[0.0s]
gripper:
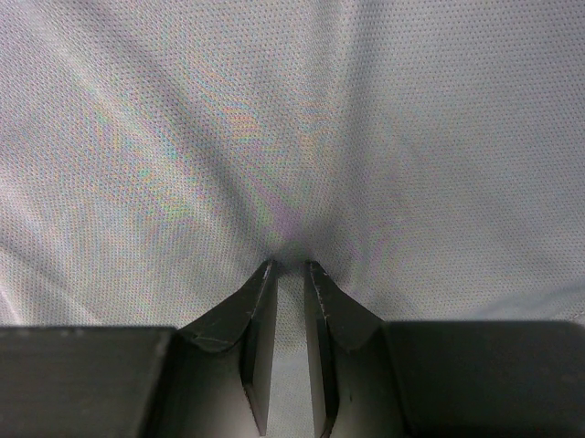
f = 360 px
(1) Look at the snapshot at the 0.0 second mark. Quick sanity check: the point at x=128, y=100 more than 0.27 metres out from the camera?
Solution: nope
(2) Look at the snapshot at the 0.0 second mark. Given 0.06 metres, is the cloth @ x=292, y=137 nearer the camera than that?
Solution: nope
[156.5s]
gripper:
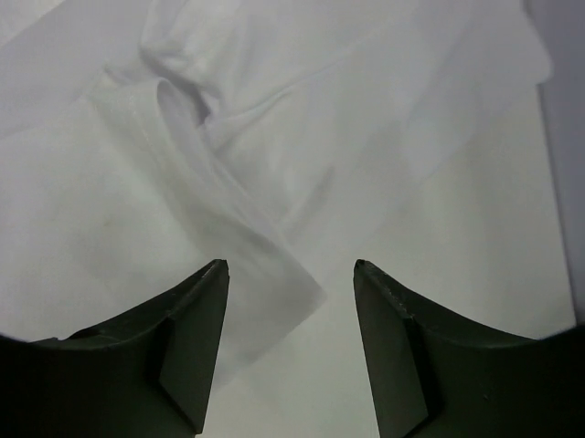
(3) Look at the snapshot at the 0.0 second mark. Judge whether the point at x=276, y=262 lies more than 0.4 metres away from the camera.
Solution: nope
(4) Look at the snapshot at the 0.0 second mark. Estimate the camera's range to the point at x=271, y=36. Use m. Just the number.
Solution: 0.109
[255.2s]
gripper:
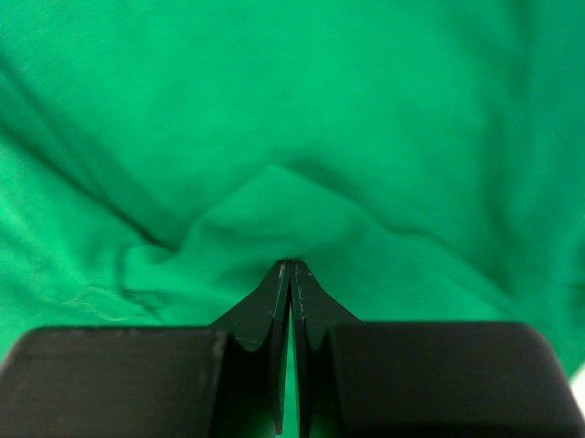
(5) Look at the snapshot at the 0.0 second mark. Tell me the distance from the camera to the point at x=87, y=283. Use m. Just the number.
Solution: 0.151
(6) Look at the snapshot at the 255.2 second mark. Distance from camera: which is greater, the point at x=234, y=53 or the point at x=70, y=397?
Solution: point at x=234, y=53
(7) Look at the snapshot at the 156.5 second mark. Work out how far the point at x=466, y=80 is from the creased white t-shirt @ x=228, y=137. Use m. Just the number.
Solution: 0.171
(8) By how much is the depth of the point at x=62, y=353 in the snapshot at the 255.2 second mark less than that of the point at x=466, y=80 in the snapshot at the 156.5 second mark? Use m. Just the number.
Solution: 0.208
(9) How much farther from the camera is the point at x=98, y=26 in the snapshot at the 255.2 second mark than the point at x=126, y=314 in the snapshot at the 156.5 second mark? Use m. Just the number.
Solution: 0.033
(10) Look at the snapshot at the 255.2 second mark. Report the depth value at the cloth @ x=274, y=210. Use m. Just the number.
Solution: 0.144
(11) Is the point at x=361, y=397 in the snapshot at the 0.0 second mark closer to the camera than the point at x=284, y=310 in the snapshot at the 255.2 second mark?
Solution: yep
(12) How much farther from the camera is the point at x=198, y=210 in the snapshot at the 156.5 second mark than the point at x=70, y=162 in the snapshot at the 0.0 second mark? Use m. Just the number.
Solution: 0.049
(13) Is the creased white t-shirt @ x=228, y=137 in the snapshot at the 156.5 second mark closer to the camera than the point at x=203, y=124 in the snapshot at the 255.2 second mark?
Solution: nope
